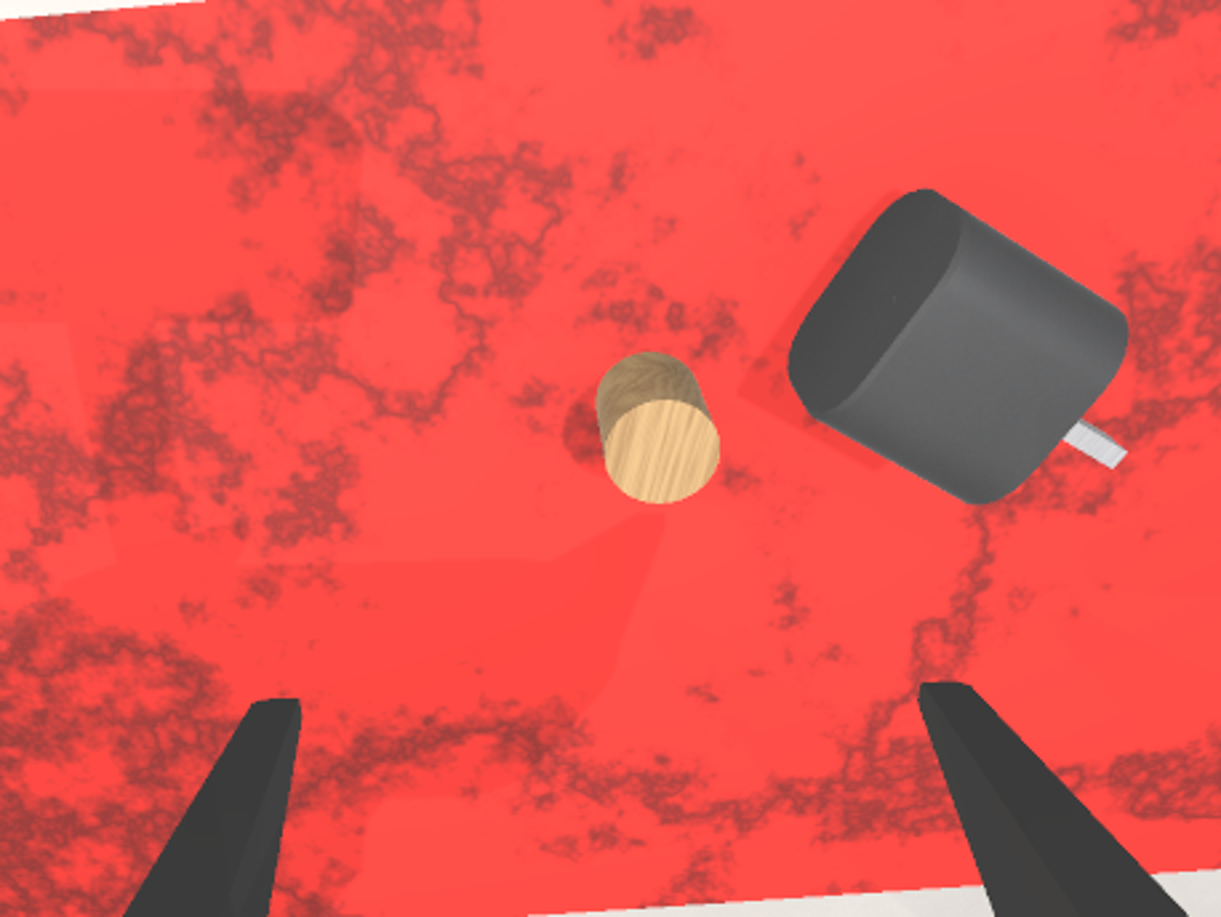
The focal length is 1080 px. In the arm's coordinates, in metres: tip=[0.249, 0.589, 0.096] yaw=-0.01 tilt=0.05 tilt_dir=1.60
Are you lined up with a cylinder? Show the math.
Cylinder: pixel (657, 427)
Spot straight below the gripper: (573, 403)
Gap right in the image ≈ 0.014 m
Gap up in the image ≈ 0.005 m (measured parallel to the ground, though from here the point appears below the landing spot)
Image right, in the arm's axes = (cos(yaw), sin(yaw)) = (cos(-0.01), sin(-0.01)) = (1.000, -0.010)
Image up, in the arm's axes = (-sin(yaw), cos(yaw)) = (0.010, 1.000)
Move = gap right * image right + gap up * image up = 0.014 * (1.000, -0.010) + 0.005 * (0.010, 1.000) = (0.014, 0.005) m
Goal = tip + move = (0.249, 0.589) + (0.014, 0.005) = (0.263, 0.594) m
Length of the move = sqrt(0.014^2 + 0.005^2) = 0.015 m
Lined up (within 0.02 m)? 0.015 < 0.02, so yes
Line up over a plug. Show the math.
Plug: pixel (958, 353)
Spot straight below the gripper: (573, 403)
Gap right in the image ≈ 0.062 m
Gap up in the image ≈ 0.025 m
Image right, in the arm's axes = (cos(yaw), sin(yaw)) = (cos(-0.01), sin(-0.01)) = (1.000, -0.010)
Image up, in the arm's axes = (-sin(yaw), cos(yaw)) = (0.010, 1.000)
Move = gap right * image right + gap up * image up = 0.062 * (1.000, -0.010) + 0.025 * (0.010, 1.000) = (0.062, 0.024) m
Goal = tip + move = (0.249, 0.589) + (0.062, 0.024) = (0.311, 0.613) m
Length of the move = sqrt(0.062^2 + 0.024^2) = 0.066 m
Lined up before moving (within 0.02 m)? 0.066 >= 0.02, so no
